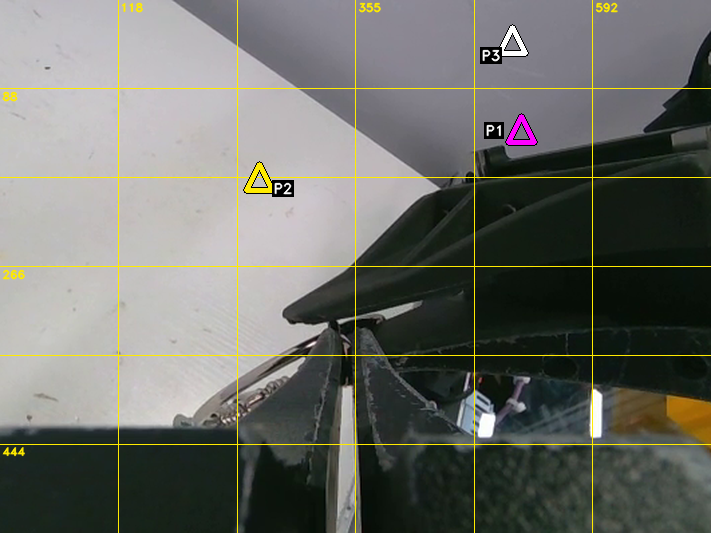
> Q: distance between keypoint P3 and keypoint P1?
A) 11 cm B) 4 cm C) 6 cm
A)
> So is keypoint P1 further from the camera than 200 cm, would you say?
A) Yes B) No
B)
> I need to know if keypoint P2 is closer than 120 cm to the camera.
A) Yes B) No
A)
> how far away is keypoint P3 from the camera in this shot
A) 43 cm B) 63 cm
B)
